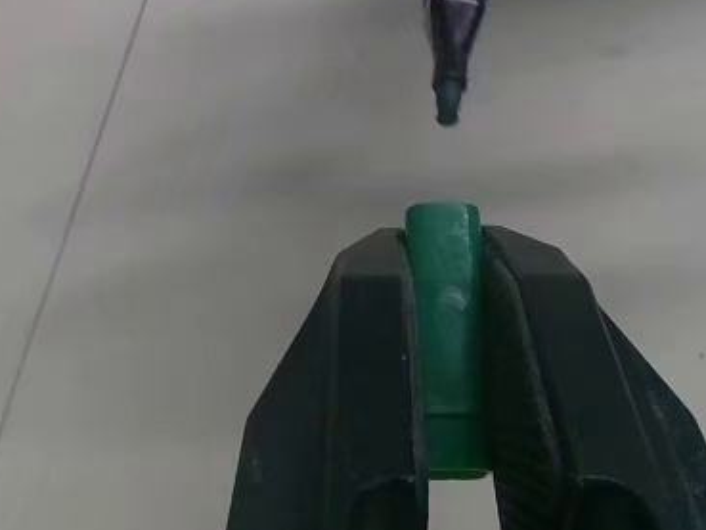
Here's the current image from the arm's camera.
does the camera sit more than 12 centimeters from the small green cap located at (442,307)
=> nope
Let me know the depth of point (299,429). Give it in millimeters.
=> about 68 millimeters
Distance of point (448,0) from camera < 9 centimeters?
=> nope
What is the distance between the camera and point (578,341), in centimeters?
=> about 7.1 centimeters
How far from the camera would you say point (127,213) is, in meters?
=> about 0.268 meters
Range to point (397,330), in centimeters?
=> about 7.2 centimeters
